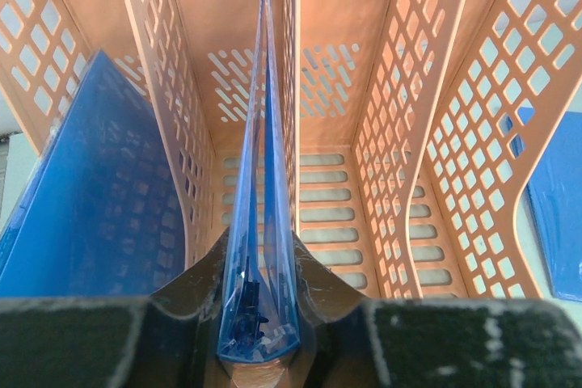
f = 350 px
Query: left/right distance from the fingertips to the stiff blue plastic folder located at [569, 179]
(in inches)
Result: right 13 inches
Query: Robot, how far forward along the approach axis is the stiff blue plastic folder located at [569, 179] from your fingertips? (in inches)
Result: 7 inches
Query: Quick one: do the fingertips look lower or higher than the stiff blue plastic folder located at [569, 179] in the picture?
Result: lower
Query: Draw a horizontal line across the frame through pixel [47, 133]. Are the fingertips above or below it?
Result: below
